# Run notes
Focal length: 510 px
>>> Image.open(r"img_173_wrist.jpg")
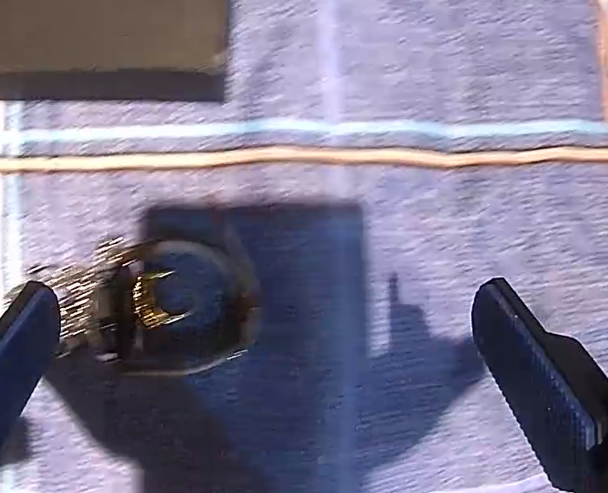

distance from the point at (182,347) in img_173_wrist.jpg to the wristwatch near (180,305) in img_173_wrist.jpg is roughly 1.8cm
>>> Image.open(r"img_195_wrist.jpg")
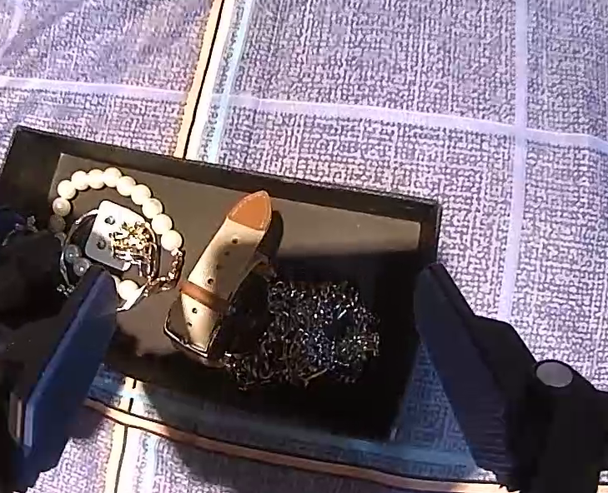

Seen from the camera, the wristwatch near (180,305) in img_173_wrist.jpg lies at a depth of 20.7cm.
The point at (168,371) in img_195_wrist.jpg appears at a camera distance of 23.6cm.
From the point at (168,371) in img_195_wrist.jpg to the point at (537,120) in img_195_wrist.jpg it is 21.5cm.
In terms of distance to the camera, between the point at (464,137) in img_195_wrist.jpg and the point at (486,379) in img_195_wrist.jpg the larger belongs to the point at (464,137) in img_195_wrist.jpg.
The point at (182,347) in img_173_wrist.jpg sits 20.6cm from the camera.
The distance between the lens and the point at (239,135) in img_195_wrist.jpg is 24.8cm.
